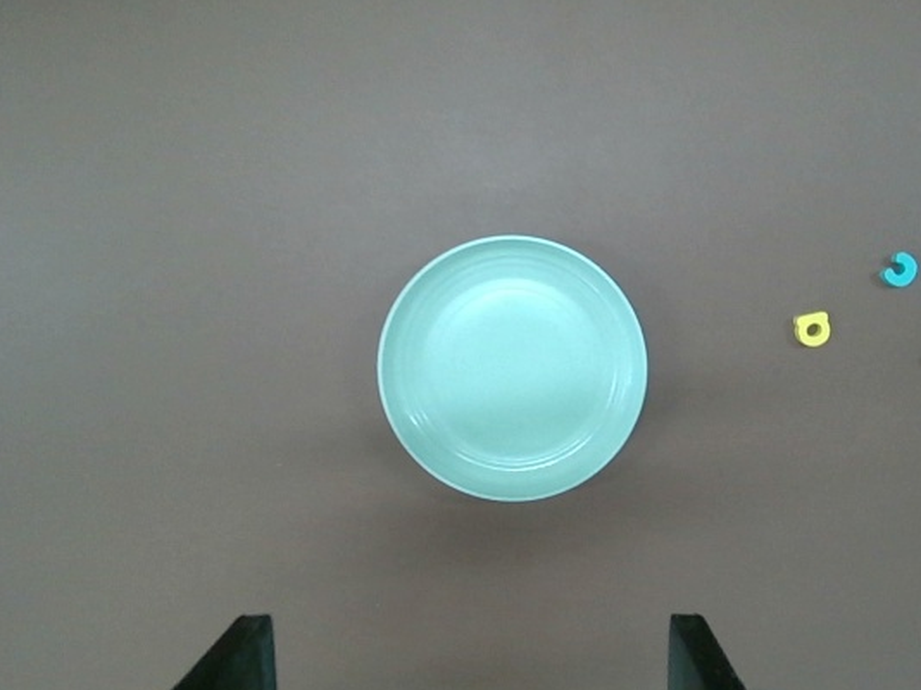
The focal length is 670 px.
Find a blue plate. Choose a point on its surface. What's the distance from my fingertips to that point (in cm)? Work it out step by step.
Where the fingertips would meet: pixel (473, 629), depth ~ 16.4 cm
Blue plate: pixel (513, 364), depth ~ 51.0 cm
Forward = object depth - fingertip depth = 51.0 - 16.4 = 34.6 cm
Right of the fingertips ~ 0.8 cm
Down from the fingertips ~ -7.1 cm
Distance = sqrt(forward**2 + right**2 + down**2) = sqrt(34.6**2 + 0.8**2 + (-7.1)**2) = 35.3 cm
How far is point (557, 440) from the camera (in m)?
0.518
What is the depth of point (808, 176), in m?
0.495
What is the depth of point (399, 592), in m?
0.544
